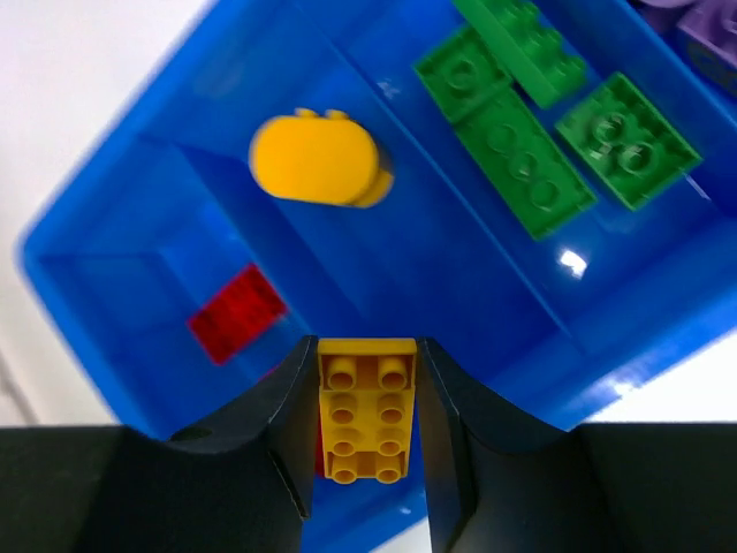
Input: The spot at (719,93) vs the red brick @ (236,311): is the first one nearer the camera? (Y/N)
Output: Y.
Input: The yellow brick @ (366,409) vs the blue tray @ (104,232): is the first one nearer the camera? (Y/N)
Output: Y.
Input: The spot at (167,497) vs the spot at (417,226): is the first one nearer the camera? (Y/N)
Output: Y.
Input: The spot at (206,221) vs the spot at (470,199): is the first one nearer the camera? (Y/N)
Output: N.
